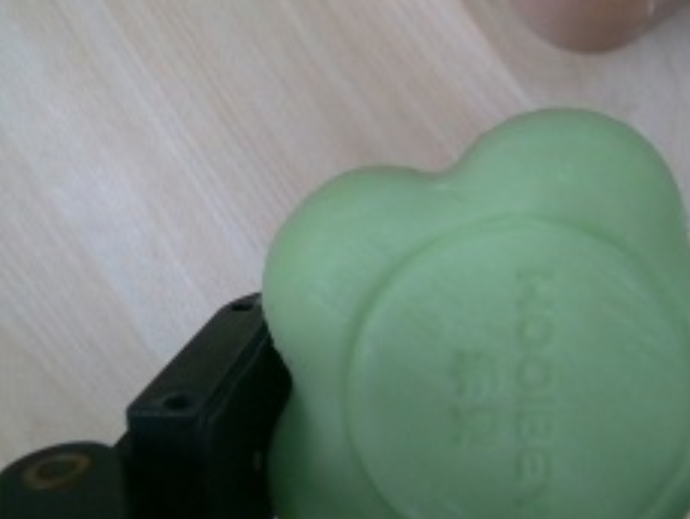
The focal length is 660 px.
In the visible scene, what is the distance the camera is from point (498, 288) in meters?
0.066

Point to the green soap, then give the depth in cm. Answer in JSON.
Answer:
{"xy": [525, 372], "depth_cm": 6.6}

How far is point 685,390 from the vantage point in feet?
0.213

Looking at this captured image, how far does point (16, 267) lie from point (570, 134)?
6.41 inches

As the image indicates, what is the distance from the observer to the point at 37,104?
7.37 inches

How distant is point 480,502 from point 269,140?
126 mm

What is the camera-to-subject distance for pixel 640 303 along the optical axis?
64 millimetres

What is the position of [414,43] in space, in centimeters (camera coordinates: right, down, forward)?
(1.8, -5.5, 16.9)

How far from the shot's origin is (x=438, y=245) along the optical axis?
0.068 m

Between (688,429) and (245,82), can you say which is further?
(245,82)

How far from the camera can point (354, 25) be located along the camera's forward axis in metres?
0.172

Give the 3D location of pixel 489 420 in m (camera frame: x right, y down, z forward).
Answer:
(0.015, 0.017, 0.067)

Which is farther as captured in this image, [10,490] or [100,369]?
[100,369]

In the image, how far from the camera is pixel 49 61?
0.187 m

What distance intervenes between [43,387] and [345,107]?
10.9cm

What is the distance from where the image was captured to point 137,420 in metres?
0.067

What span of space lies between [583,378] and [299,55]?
0.132 m
